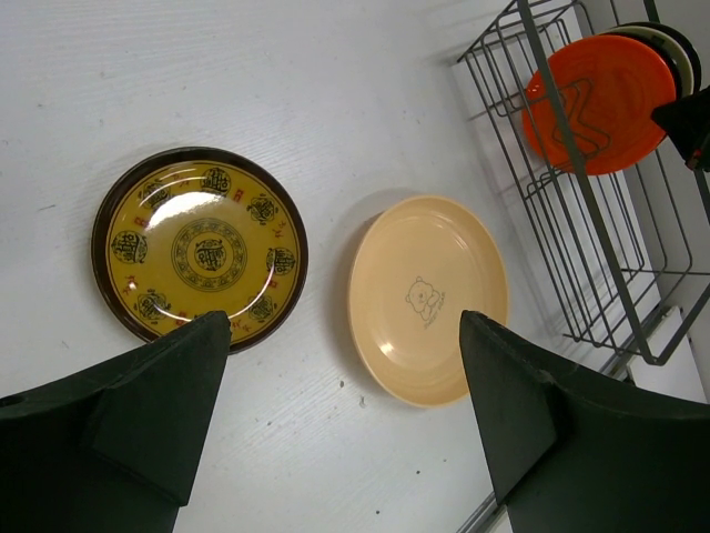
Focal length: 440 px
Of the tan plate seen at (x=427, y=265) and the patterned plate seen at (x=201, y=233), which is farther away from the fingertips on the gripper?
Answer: tan plate
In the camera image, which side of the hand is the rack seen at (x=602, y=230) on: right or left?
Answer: right
